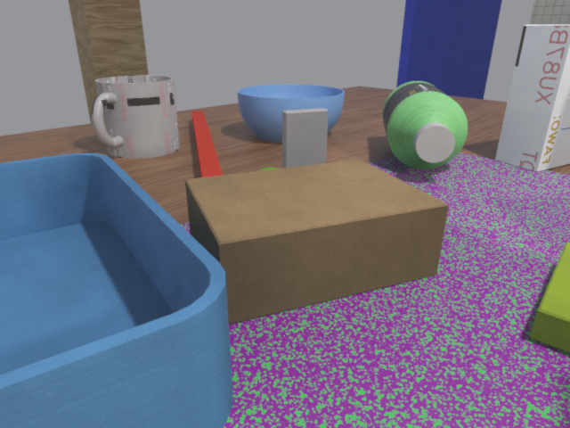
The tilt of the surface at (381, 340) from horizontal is 0°.
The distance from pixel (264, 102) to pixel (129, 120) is 14 centimeters.
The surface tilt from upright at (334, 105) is 5°.
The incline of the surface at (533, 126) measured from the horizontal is 90°.
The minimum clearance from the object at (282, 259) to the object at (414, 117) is 9 centimeters.
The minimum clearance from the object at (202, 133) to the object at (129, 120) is 2 centimeters.
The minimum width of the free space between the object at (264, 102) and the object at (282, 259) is 19 centimeters.
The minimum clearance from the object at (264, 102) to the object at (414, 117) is 5 centimeters.
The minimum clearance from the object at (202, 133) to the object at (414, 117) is 15 centimeters.
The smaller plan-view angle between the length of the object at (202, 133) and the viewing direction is 13°.
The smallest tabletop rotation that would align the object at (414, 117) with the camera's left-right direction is 81°.
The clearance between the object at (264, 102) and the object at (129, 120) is 7 centimeters.
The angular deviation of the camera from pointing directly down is 66°.
